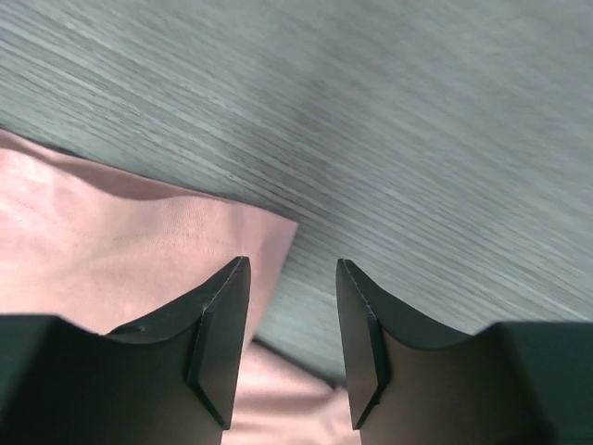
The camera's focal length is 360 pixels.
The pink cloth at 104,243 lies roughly eighty-six millimetres from the fingertips.
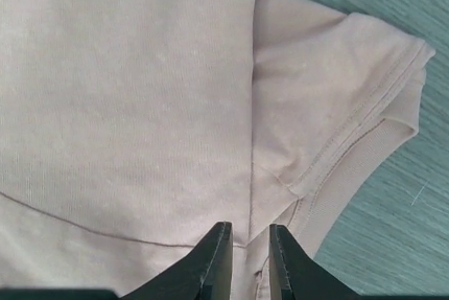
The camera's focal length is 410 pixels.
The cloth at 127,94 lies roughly one hundred millimetres from the fingertips.
